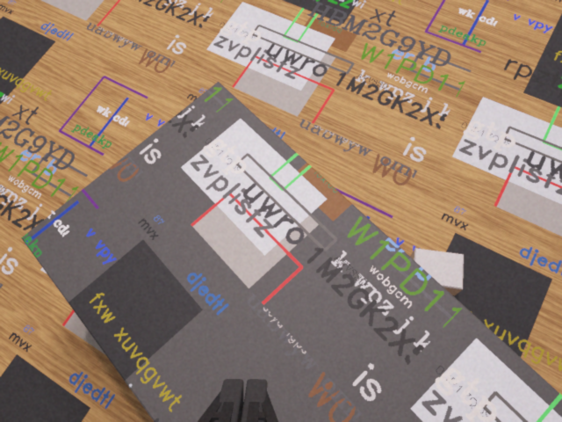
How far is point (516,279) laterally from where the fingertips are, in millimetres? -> Right: 162 millimetres.
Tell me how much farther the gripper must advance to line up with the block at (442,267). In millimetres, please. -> 132 millimetres.
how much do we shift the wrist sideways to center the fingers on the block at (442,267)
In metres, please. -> Right: 0.110 metres.
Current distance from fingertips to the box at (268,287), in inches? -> 2.7 inches.
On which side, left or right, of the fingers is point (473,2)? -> Right.
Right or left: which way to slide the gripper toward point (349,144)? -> Right.
